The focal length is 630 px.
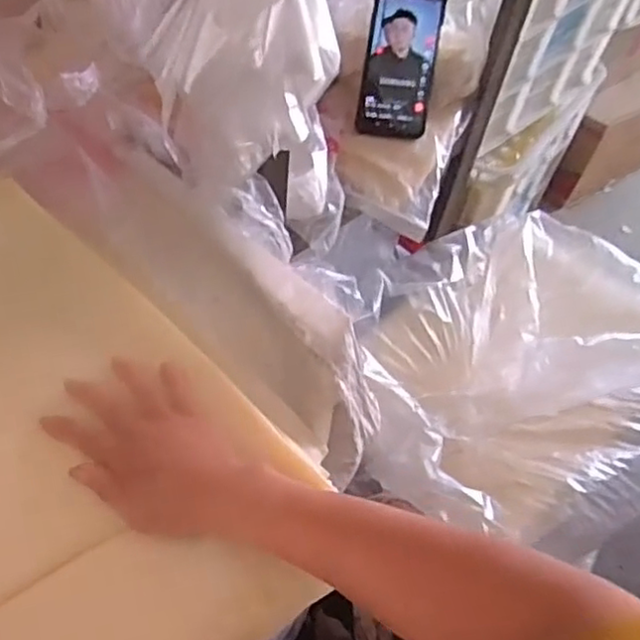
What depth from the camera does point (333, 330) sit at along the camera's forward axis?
0.51 metres

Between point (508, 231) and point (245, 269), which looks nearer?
point (245, 269)

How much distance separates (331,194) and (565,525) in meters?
0.44

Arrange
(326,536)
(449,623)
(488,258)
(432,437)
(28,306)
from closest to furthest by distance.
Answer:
1. (449,623)
2. (326,536)
3. (28,306)
4. (432,437)
5. (488,258)

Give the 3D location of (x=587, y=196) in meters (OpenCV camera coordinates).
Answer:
(0.624, -0.283, 1.677)

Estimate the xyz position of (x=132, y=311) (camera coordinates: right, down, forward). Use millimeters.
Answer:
(-162, -7, 525)

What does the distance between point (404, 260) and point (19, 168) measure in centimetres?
55.2

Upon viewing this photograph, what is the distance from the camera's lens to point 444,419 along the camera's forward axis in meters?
0.79

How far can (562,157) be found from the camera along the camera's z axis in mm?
1503

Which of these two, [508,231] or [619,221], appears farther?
[619,221]

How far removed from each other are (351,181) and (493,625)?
1.664 feet

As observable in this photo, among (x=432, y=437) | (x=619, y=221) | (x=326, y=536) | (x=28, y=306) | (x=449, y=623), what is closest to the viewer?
(x=449, y=623)

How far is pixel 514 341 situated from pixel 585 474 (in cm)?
18.5

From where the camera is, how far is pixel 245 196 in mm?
556

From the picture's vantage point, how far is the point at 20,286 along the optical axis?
53.2 cm

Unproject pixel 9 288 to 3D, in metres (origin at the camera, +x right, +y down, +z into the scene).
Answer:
(-0.278, -0.029, 0.530)

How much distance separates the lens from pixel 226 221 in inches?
22.31

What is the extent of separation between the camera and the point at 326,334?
20.16 inches

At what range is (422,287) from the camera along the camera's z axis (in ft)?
2.83

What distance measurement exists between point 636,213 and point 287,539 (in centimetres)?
146.0

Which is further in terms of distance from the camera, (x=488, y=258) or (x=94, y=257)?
(x=488, y=258)

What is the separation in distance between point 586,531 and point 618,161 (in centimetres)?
108.1

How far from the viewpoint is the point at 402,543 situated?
34.5cm
